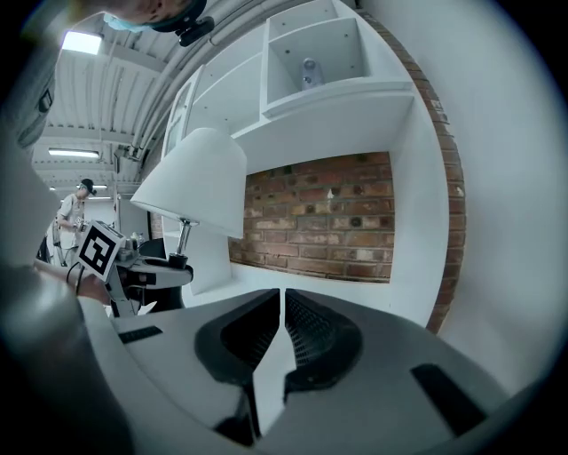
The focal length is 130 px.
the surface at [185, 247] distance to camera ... 8.5 inches
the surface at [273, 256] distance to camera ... 24.3 inches
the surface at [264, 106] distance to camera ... 8.6 inches
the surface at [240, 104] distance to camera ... 18.1 inches
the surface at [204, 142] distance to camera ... 6.4 inches
